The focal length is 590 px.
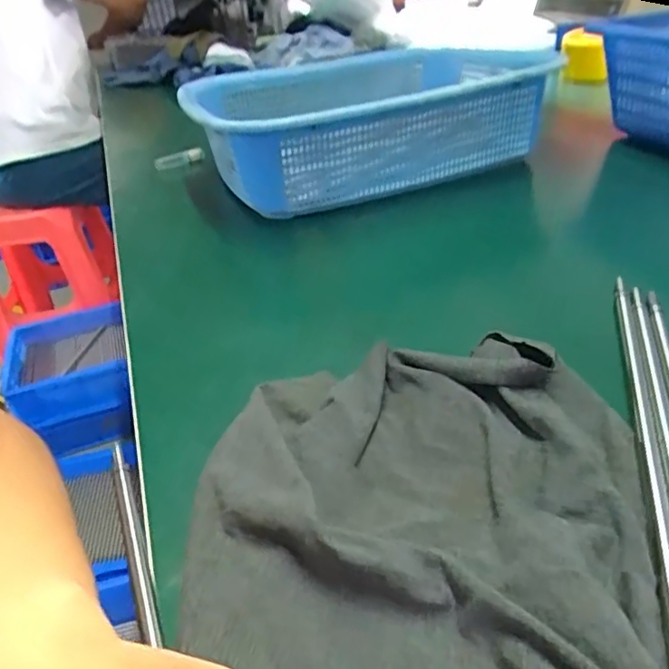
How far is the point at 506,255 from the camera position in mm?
659

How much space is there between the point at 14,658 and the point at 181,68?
3.080 ft

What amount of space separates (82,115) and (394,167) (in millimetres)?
929

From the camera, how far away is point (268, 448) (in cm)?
25.2

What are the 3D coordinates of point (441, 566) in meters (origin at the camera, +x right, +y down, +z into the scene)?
(0.036, 0.079, 0.202)

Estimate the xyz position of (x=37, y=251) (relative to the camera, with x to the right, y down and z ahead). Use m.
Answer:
(-0.766, -0.214, 1.528)

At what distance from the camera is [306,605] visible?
0.677 feet

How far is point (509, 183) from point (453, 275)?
0.156 meters

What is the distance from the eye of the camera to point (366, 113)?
441 mm

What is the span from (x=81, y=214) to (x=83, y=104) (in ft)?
0.740

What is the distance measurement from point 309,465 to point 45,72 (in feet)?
3.691

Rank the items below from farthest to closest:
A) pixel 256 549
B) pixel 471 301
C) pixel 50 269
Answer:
pixel 50 269 > pixel 471 301 > pixel 256 549

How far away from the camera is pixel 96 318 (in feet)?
4.349

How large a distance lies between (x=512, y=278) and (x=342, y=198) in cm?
28.0

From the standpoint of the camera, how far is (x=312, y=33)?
0.967 meters

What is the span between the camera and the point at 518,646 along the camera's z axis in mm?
179

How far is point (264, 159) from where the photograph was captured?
45.7cm

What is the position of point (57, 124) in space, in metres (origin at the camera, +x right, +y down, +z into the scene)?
(-0.516, -0.391, 1.103)

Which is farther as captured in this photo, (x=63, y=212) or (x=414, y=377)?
(x=63, y=212)

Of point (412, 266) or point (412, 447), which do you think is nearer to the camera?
point (412, 447)

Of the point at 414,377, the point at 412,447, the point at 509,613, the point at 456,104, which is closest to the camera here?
the point at 509,613

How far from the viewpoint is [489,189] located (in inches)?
22.83

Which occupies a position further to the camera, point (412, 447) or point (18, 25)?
point (18, 25)
